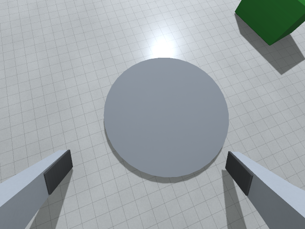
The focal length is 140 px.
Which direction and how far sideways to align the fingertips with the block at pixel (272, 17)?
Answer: right 0.103 m
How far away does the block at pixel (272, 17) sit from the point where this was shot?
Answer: 0.121 m
